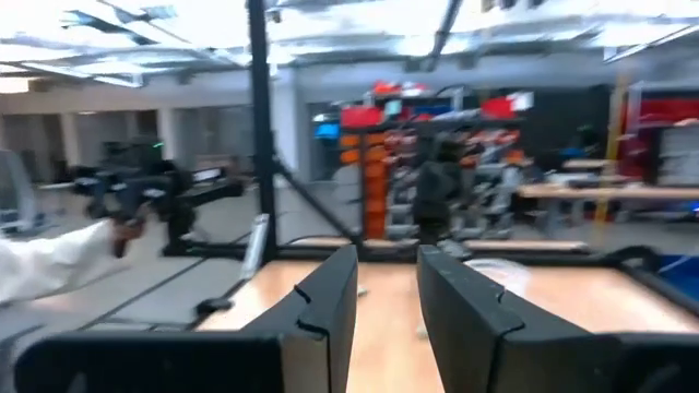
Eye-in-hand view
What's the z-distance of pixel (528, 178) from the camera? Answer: around 2.39 meters
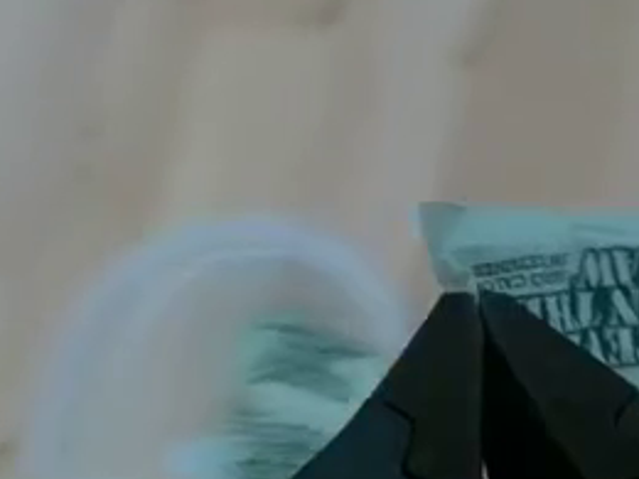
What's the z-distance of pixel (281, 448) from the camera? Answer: around 0.23 meters
